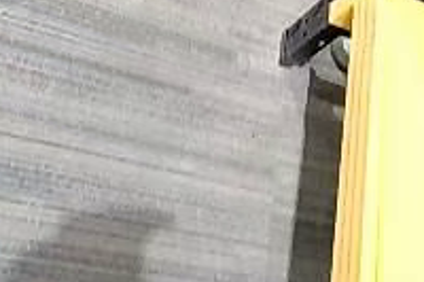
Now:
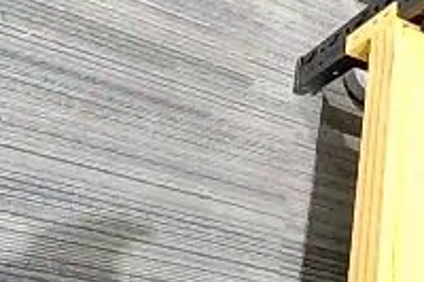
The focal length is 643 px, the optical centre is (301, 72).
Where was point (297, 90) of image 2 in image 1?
[283, 62]
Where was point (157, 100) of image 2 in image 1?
[137, 77]
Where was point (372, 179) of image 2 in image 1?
[355, 148]
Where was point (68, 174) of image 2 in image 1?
[46, 155]
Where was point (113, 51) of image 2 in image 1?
[89, 28]
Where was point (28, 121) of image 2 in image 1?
[1, 102]
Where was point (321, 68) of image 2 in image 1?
[306, 39]
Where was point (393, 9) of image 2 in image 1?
out of view
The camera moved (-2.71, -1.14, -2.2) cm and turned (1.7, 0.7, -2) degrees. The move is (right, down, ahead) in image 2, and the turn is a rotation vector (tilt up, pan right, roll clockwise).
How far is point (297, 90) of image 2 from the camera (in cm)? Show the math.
Same point in image 1: (283, 62)
Lens distortion: small
With the camera's turn undone = (283, 62) rotated by (-1.7, -0.7, 2) degrees = (275, 80)
Disparity in x = 275 − 297 = -22 px
Pixels from centre = 275 − 301 = -26 px
Depth = (focal length × move right − pixels from centre × move ahead) / disparity = (643 × (-2.71) − (-26) × (-2.2)) / (-22) = (-1742.53 − 57.2) / (-22) = -1799.73 / (-22) = 81.8 cm
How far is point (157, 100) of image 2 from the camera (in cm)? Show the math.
Same point in image 1: (137, 77)
Lens distortion: small
With the camera's turn undone = (137, 77) rotated by (-1.7, -0.7, 2) degrees = (128, 90)
Disparity in x = 128 − 157 = -29 px
Pixels from centre = 128 − 301 = -173 px
Depth = (focal length × move right − pixels from centre × move ahead) / disparity = (643 × (-2.71) − (-173) × (-2.2)) / (-29) = (-1742.53 − 380.6) / (-29) = -2123.13 / (-29) = 73.2 cm
